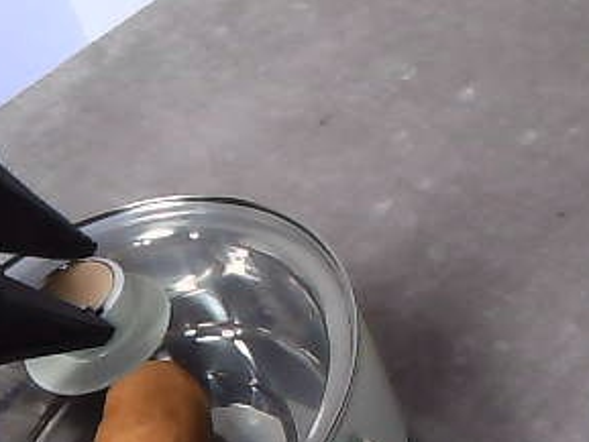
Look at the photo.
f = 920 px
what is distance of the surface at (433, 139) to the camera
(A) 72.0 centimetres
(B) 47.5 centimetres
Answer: A
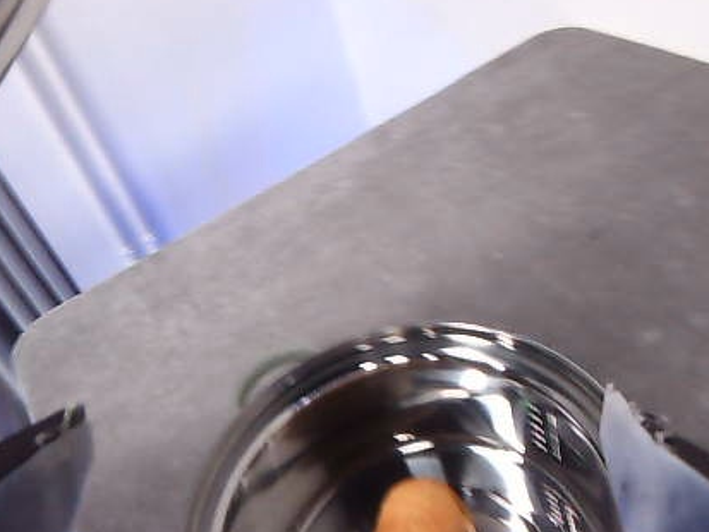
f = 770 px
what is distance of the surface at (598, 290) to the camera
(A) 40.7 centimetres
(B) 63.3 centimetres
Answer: B
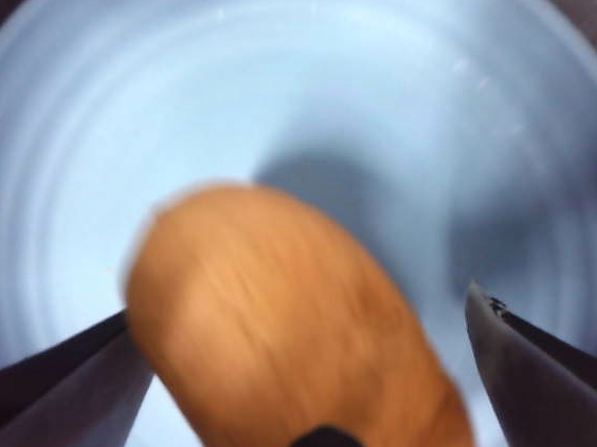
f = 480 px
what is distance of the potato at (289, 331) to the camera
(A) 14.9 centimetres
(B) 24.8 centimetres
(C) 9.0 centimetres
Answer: C
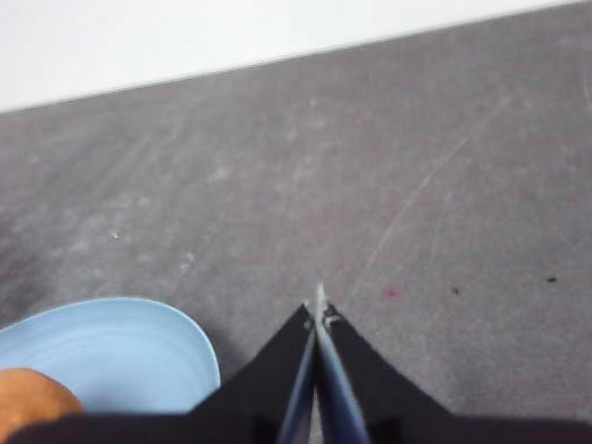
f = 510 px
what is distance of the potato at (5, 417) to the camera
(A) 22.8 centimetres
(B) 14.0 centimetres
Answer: A
